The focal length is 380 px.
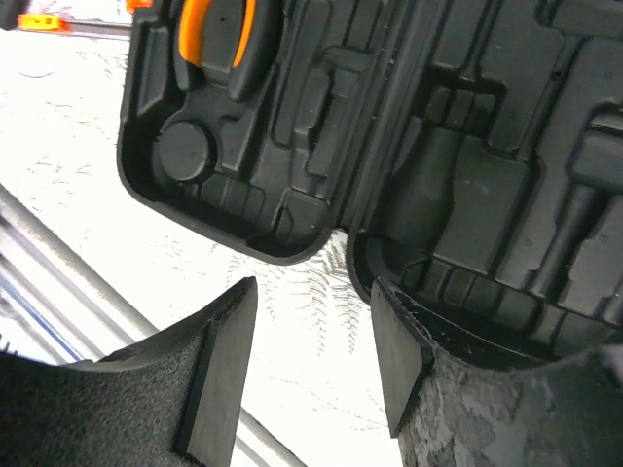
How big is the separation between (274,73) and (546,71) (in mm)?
130

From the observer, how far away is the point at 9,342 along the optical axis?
325 mm

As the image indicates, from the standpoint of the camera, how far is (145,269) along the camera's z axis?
0.269 m

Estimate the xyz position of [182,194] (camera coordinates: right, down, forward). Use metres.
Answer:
(-0.083, -0.028, 0.239)

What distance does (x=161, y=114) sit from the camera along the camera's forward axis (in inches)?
8.93

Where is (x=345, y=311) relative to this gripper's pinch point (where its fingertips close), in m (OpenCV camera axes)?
(0.018, 0.025, 0.074)

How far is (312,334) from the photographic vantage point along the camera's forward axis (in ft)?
0.761

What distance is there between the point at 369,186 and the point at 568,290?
98 mm

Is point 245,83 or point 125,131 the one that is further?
point 125,131

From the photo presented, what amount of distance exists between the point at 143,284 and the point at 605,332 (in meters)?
0.272

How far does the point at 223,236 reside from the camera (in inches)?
8.11

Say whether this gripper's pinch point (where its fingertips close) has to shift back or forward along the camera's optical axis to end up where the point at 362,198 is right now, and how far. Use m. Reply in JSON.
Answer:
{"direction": "forward", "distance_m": 0.031}

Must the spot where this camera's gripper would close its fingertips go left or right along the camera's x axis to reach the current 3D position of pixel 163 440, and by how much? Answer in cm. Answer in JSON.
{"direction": "left", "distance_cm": 2.5}

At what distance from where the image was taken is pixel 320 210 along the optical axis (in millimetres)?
207

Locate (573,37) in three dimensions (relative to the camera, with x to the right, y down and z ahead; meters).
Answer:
(0.106, -0.082, 0.155)

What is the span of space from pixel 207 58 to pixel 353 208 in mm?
120

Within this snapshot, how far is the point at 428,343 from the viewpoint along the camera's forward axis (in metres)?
0.081

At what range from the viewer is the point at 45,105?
0.283 meters

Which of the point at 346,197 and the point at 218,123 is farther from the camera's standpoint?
the point at 218,123

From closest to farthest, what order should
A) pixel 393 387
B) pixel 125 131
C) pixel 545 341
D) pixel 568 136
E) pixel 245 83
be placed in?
pixel 393 387, pixel 568 136, pixel 545 341, pixel 245 83, pixel 125 131

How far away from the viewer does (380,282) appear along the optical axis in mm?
134

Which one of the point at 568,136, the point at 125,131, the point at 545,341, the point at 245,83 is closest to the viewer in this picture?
the point at 568,136

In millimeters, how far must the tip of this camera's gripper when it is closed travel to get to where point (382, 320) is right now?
35

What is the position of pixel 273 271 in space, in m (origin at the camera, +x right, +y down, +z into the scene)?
(-0.026, 0.021, 0.236)

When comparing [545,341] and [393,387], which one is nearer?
[393,387]

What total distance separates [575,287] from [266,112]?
0.174 metres

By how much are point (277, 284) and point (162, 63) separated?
0.145 metres
